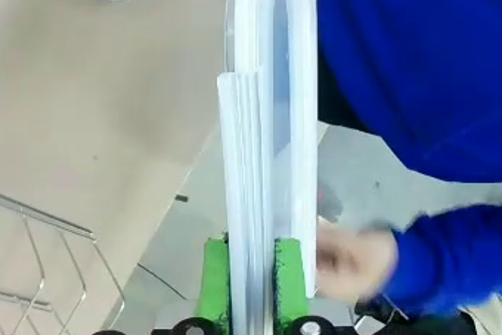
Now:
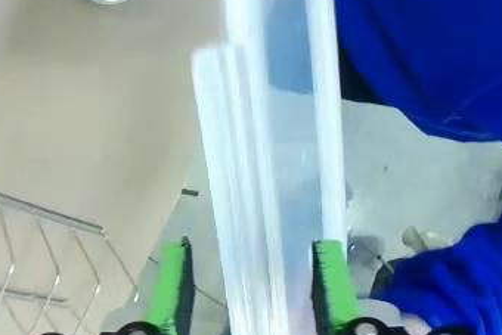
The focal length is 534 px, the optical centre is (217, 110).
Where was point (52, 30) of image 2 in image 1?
[51, 23]
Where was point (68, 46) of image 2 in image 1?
[67, 41]
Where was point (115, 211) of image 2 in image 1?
[105, 215]
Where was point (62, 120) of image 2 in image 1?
[56, 117]
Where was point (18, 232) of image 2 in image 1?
[4, 230]
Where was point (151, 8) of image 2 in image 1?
[154, 7]
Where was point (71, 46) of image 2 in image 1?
[70, 42]
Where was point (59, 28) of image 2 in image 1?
[59, 22]
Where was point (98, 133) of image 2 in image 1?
[92, 133]
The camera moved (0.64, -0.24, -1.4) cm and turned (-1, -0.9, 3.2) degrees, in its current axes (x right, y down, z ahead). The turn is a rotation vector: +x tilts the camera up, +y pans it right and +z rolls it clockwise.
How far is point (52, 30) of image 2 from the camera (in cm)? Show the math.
Match in image 1: (51, 23)
Lens distortion: too large to triangulate
Depth by eye ≈ 42.2 cm
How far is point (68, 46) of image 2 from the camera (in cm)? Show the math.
Match in image 1: (67, 41)
Lens distortion: small
Without the rotation = (67, 41) rotated by (1, 0.9, -3.2) degrees = (72, 40)
Disparity in y = 40 - 46 = -6 px, too small to triangulate
Depth by eye ≈ 43.4 cm
